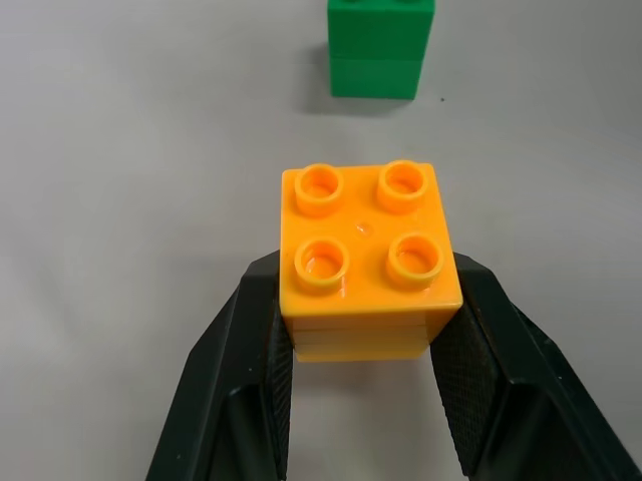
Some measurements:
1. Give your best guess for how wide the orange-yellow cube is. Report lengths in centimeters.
About 3.2 cm
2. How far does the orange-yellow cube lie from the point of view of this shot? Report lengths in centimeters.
About 7.4 cm
